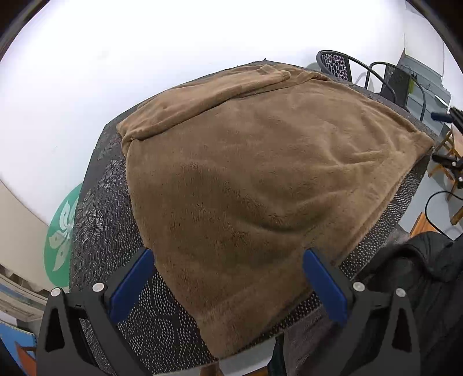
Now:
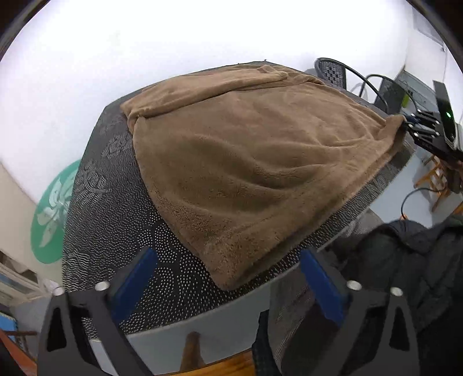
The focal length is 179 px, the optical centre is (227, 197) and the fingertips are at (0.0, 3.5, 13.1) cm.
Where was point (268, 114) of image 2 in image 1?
[272, 125]
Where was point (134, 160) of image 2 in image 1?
[128, 193]
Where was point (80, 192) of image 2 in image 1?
[80, 228]
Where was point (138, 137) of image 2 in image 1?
[131, 167]
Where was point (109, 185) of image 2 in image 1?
[106, 222]
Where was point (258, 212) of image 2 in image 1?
[261, 269]
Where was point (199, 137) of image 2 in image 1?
[193, 164]
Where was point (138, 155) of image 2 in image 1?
[130, 189]
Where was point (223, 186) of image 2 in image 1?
[220, 232]
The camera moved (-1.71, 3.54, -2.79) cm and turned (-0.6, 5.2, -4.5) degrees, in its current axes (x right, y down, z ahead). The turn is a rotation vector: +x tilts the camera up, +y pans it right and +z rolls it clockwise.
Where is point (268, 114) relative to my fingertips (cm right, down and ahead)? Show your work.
Match in image 1: (272, 125)
Lens distortion: too large to triangulate
Estimated depth ≈ 25.6 cm
Right of the camera ≈ 6.5 cm
Down from the camera ≈ -13.1 cm
From the fingertips = (right, down, depth) − fingertips = (6.5, -13.1, 25.6) − (0.0, 3.5, 13.1) = (6.5, -16.6, 12.5) cm
Would closing now pinch that exact spot? no
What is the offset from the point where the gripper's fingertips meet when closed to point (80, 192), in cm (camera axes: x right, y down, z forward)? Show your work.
Match in image 1: (80, 228)
Lens distortion: too large to triangulate
Estimated depth ≈ 21.6 cm
Right of the camera ≈ -23.7 cm
Down from the camera ≈ -0.8 cm
From the fingertips = (right, down, depth) − fingertips = (-23.7, -0.8, 21.6) − (0.0, 3.5, 13.1) = (-23.7, -4.3, 8.5) cm
Would closing now pinch that exact spot? no
